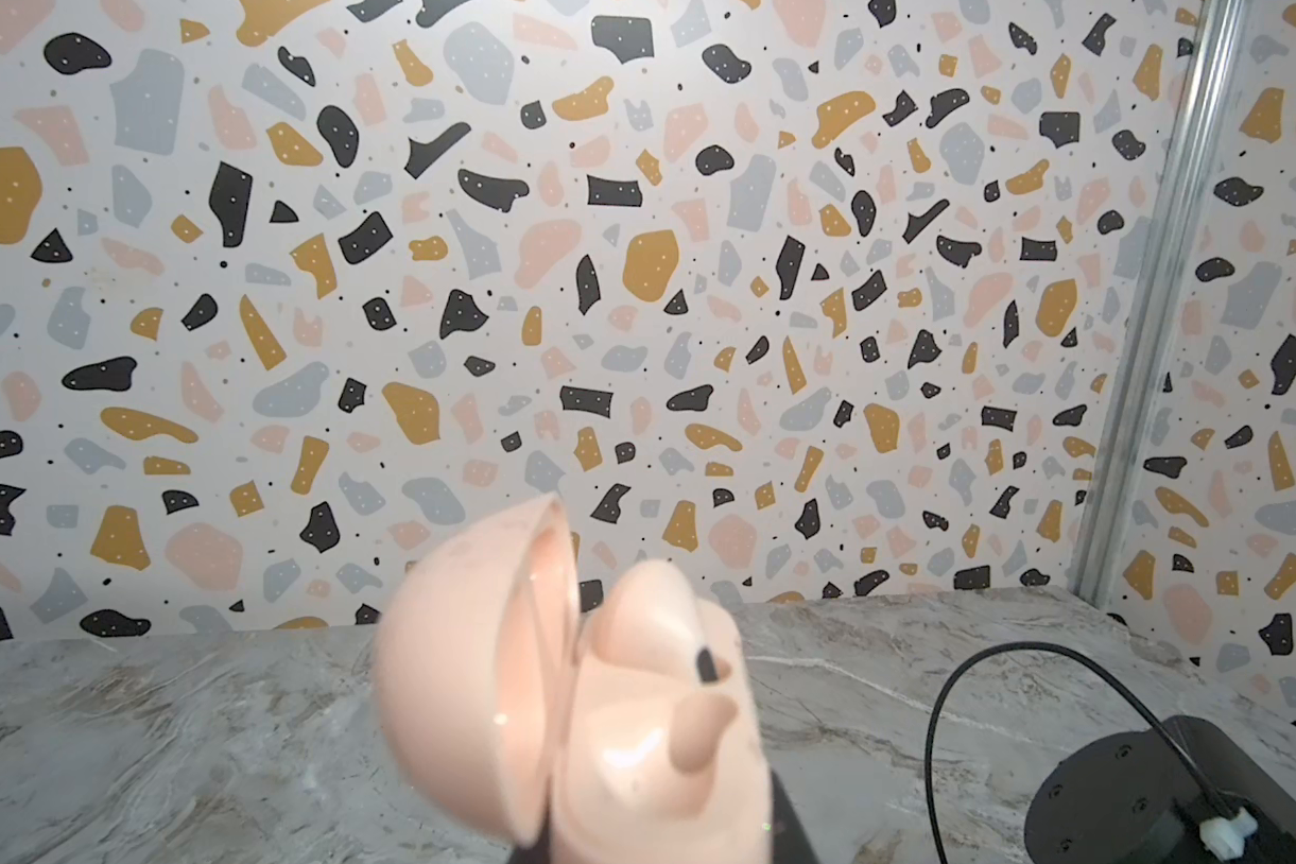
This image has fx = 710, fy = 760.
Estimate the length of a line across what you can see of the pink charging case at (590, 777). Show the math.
Physical span ~ 3.1 cm
Edge pixels: (507, 840), (743, 663)
Apparent span = sqrt((743 - 507)**2 + (840 - 663)**2) = 295 px
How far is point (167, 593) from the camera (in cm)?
61.8
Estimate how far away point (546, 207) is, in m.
0.64
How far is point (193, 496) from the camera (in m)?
0.61
